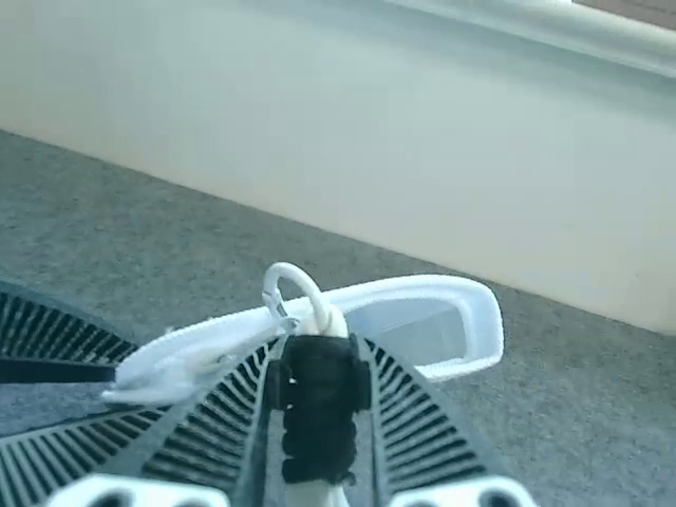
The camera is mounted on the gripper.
**Please tell me the depth of the surface at column 307, row 451 as seen from the camera.**
It's roughly 11.6 cm from the lens.

**Please tell me the depth of the surface at column 442, row 491 as seen from the camera.**
It's roughly 7.4 cm from the lens.

**Please tell me the depth of the surface at column 64, row 151 as seen from the camera.**
It's roughly 56.2 cm from the lens.

**Please tell me the depth of the surface at column 500, row 39 as seen from the camera.**
It's roughly 40.8 cm from the lens.

**Please tell me the depth of the surface at column 595, row 124 as seen from the camera.**
It's roughly 42.4 cm from the lens.

**Please tell me the depth of the surface at column 653, row 373 as seen from the camera.**
It's roughly 45.6 cm from the lens.

